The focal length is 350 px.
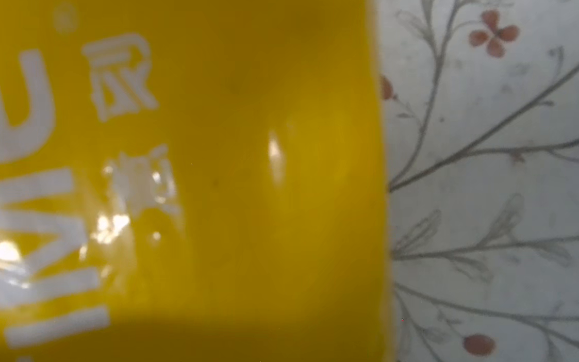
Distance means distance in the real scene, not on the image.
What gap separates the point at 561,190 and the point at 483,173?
0.067 feet

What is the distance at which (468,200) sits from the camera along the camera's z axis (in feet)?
0.353

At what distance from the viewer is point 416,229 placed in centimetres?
10.6

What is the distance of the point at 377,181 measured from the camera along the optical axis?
0.100m

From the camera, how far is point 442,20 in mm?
107

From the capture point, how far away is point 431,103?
107 mm

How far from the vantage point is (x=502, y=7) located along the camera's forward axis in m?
0.110

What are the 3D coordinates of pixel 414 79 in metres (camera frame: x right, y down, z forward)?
(0.033, -0.026, 0.106)

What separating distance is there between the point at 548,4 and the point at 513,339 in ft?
0.282

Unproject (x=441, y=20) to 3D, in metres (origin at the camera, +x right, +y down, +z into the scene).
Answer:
(0.040, -0.042, 0.107)

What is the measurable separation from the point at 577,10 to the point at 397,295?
87 millimetres

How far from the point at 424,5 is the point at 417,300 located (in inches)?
3.03

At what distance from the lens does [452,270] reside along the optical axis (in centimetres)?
10.7

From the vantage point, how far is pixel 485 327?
0.108 meters

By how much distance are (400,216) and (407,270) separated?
0.014 m

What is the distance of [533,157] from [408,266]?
0.044 meters

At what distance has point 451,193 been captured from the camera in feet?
0.351

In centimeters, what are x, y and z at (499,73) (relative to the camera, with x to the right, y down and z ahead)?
(5.6, -2.7, 10.9)
